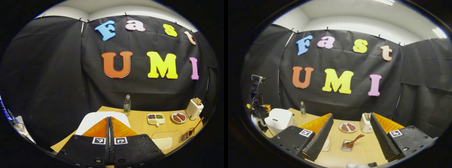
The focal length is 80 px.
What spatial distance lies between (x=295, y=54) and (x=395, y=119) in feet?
5.726

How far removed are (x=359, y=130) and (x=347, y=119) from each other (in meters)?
0.307

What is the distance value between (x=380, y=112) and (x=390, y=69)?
2.328 ft

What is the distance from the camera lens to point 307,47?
852mm

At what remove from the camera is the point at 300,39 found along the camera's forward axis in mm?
832

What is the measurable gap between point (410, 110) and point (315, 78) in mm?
1270

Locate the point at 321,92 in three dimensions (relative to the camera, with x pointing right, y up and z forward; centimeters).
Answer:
(-22.8, -11.8, 89.2)

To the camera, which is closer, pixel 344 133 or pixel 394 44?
pixel 344 133

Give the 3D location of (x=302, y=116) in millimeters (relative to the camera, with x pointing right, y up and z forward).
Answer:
(-463, -422, 729)

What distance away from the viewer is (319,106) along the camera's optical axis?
0.890 m

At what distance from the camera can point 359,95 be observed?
2.895ft

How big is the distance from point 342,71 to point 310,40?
0.725 metres

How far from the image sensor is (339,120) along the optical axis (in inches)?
30.83

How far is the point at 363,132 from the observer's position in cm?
55.2

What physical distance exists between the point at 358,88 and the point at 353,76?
0.589ft

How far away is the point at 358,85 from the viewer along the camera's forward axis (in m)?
0.894

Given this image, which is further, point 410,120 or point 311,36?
point 311,36

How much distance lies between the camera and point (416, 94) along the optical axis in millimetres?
538

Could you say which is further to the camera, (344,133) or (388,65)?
(388,65)

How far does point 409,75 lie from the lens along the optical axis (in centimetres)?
68.7

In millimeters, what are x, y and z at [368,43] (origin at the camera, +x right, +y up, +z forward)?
(389, 685, 893)
